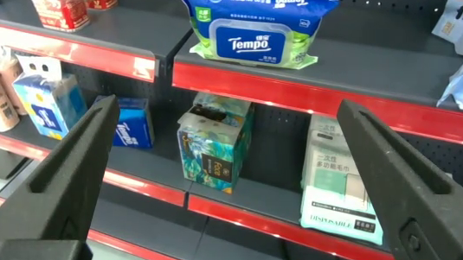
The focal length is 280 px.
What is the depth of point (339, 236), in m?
0.605
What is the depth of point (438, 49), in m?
0.451
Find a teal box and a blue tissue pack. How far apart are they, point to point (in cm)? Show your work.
Teal box: pixel (52, 99), depth ~ 68.4 cm
Blue tissue pack: pixel (135, 129), depth ~ 72.1 cm
Offset across the image ~ 20.6 cm
Depth offset = 72.1 - 68.4 = 3.7 cm
Straight-line distance = sqrt(offset across the image**2 + depth offset**2) = sqrt(20.6**2 + 3.7**2) = 20.9 cm
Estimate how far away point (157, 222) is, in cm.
96.1
